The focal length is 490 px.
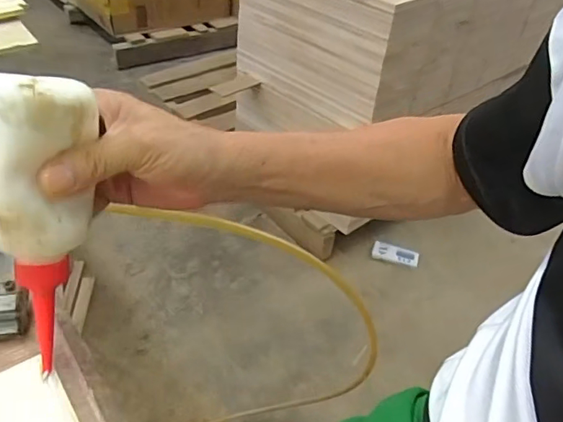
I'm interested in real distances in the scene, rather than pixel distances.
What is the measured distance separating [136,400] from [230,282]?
39.4 cm

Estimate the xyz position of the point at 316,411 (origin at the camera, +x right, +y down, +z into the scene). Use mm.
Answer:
(73, 418, 1016)

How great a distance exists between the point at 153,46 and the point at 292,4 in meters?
1.340

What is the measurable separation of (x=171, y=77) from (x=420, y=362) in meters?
1.383

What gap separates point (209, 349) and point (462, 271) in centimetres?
70.1

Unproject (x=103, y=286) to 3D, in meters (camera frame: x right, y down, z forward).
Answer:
(-0.446, 0.190, 1.226)

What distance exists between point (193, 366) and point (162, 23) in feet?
5.741

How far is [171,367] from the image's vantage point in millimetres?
1077

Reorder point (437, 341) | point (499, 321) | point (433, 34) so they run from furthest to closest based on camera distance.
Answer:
point (437, 341), point (433, 34), point (499, 321)

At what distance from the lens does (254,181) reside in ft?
1.093

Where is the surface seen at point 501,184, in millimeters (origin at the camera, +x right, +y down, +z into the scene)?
(142, -17, 322)

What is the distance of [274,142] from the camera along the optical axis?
338mm

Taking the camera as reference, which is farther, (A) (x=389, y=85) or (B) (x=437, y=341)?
(B) (x=437, y=341)

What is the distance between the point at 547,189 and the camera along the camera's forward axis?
253 millimetres

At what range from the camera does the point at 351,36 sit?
3.407ft

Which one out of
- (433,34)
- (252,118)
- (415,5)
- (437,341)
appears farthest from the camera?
(252,118)

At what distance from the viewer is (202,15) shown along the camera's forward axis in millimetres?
2393

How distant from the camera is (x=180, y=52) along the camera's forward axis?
7.859 ft

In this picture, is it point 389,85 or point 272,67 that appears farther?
point 272,67

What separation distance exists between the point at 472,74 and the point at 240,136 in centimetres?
116.8

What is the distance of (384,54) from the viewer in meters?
0.994

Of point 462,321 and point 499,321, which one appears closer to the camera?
point 499,321

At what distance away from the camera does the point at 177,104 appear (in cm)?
180.7
